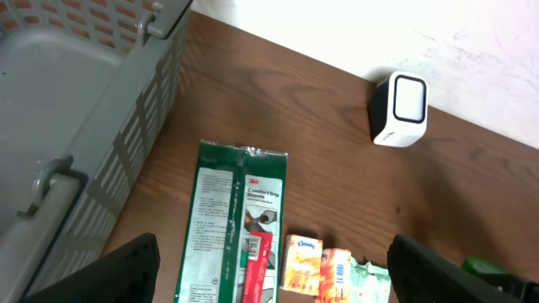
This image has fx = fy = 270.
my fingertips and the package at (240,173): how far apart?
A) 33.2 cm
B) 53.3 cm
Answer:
A) 33.2 cm
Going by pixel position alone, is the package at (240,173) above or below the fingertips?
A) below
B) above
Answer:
B) above
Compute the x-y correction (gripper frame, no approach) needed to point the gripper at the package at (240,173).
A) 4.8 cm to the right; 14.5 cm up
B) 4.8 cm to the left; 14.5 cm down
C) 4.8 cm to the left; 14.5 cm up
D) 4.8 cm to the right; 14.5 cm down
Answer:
B) 4.8 cm to the left; 14.5 cm down
